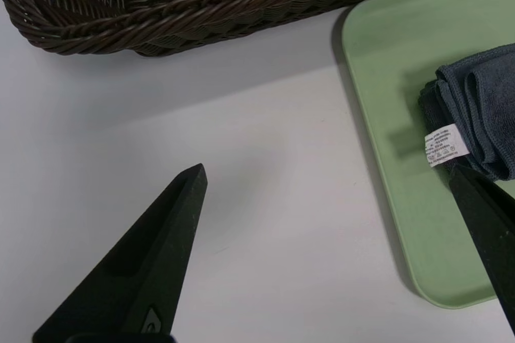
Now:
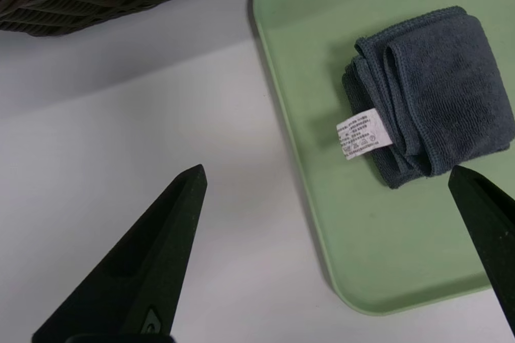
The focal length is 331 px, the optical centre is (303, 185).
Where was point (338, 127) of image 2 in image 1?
[426, 138]
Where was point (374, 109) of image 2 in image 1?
[454, 125]
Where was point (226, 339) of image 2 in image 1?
[309, 337]
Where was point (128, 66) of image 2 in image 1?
[223, 85]
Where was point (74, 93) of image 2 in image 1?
[171, 107]
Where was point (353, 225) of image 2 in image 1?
[427, 227]
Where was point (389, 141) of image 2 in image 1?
[466, 151]
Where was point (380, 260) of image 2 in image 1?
[452, 259]
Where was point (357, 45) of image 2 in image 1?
[438, 71]
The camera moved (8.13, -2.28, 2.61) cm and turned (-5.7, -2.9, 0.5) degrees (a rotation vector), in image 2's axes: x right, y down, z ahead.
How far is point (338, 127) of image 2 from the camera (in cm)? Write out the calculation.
Same point in image 1: (426, 138)
Lens distortion: small
With the camera's turn undone = (426, 138) rotated by (5.7, 2.9, -0.5) degrees = (448, 101)
Shift in x = 448 − 338 = 110 px
Pixels from centre = 448 − 303 = 145 px
Depth = (focal length × move right − pixels from centre × move ahead) / shift = (331 × 8.13 − 145 × 2.61) / 110 = (2691.03 − 378.45) / 110 = 2312.58 / 110 = 21.0 cm
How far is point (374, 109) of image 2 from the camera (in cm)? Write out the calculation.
Same point in image 1: (454, 125)
Lens distortion: small
With the camera's turn undone = (454, 125) rotated by (5.7, 2.9, -0.5) degrees = (478, 87)
Shift in x = 478 − 374 = 104 px
Pixels from centre = 478 − 303 = 175 px
Depth = (focal length × move right − pixels from centre × move ahead) / shift = (331 × 8.13 − 175 × 2.61) / 104 = (2691.03 − 456.75) / 104 = 2234.28 / 104 = 21.5 cm
